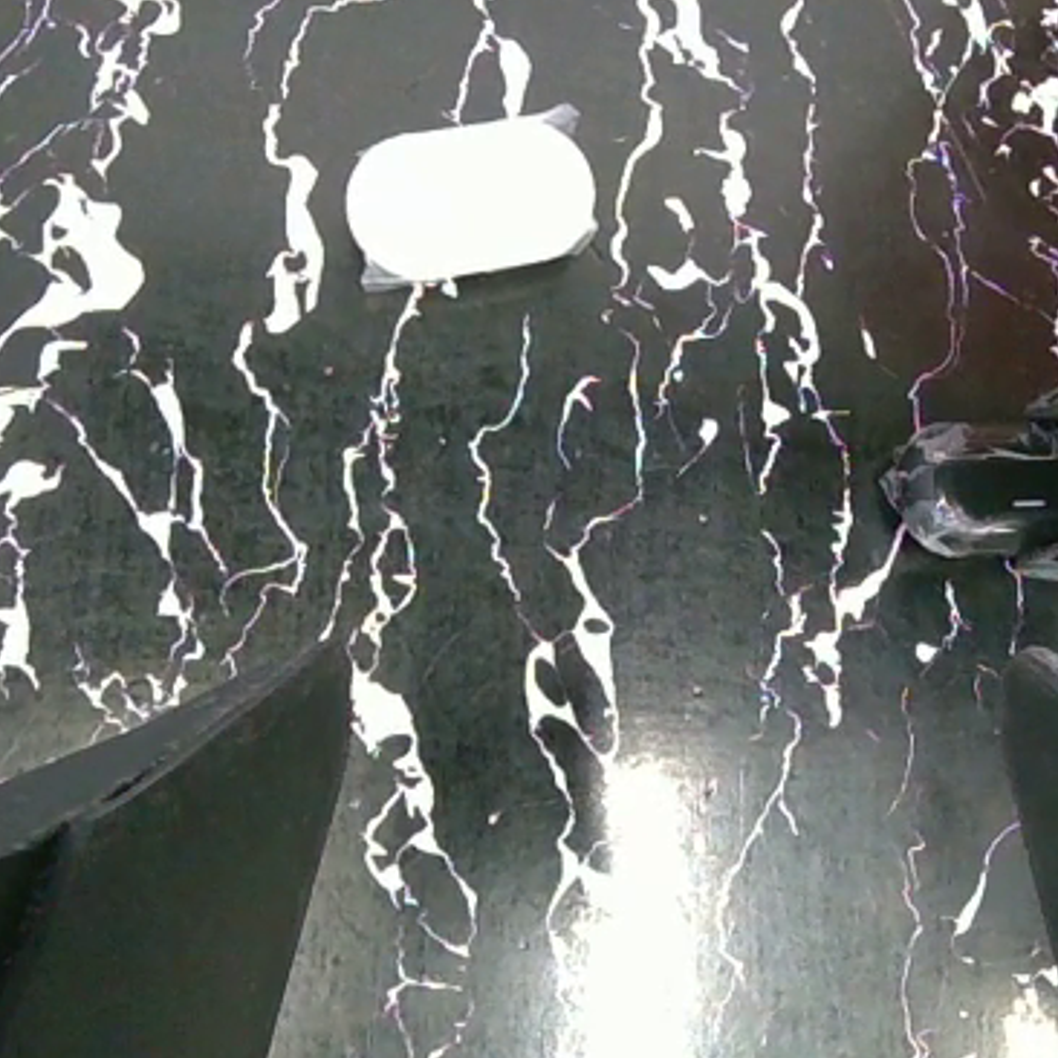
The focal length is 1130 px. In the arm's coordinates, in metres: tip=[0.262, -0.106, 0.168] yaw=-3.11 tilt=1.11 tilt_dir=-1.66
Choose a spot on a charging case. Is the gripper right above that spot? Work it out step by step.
Charging case: pixel (469, 206)
Going straight down, the gripper lands at: (536, 727)
Offset right in the image ≈ -0.026 m
Offset up in the image ≈ 0.137 m
Image right, in the arm's axes = (cos(yaw), sin(yaw)) = (cos(-3.11), sin(-3.11)) = (-1.000, -0.032)
Image up, in the arm's axes = (-sin(yaw), cos(yaw)) = (0.032, -1.000)
Move = offset right × image right + offset up × image up = -0.026 × (-1.000, -0.032) + 0.137 × (0.032, -1.000) = (0.030, -0.136) m
Target = tip + move = (0.262, -0.106) + (0.030, -0.136) = (0.292, -0.242) m
Length of the move = √(0.030² + (-0.136)²) = 0.139 m
Lined up (within 0.02 m)? 0.139 ≥ 0.02, so no
